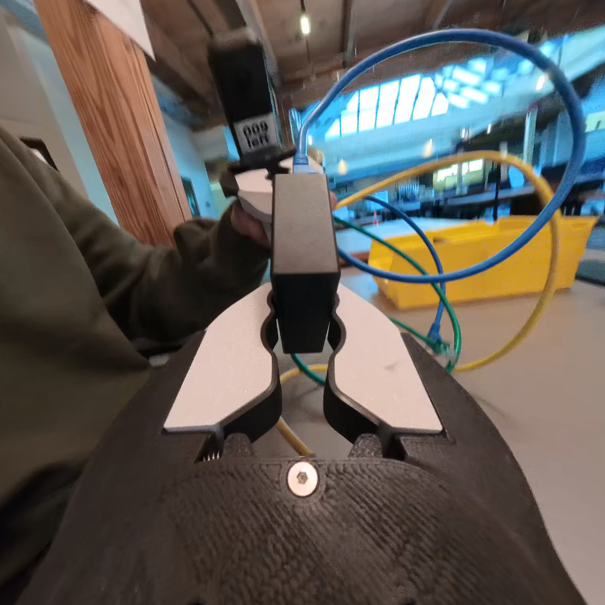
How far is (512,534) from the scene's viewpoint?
0.152 ft

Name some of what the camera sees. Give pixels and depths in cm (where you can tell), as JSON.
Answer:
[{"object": "switch", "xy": [303, 235], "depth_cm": 9.7}, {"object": "yellow bin", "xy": [475, 258]}]

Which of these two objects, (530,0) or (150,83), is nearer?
(150,83)

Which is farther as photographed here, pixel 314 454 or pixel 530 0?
pixel 530 0

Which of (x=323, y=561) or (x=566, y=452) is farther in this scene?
(x=566, y=452)

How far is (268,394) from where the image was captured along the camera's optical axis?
0.233 feet

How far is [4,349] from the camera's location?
8.35 inches

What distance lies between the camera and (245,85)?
21.2 centimetres

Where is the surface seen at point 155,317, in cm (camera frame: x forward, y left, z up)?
(37.8, 21.9, -2.2)

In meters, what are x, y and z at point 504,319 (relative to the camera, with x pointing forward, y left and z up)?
(0.346, -0.276, -0.023)

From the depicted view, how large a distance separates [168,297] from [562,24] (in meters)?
6.765

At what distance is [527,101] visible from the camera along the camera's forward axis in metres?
4.806

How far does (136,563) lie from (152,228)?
951 mm

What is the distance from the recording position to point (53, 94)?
2.477 metres

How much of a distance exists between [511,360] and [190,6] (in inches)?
185.88

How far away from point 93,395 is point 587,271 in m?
0.771

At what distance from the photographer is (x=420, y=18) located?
3894 millimetres

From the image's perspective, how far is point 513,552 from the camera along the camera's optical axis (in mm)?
42
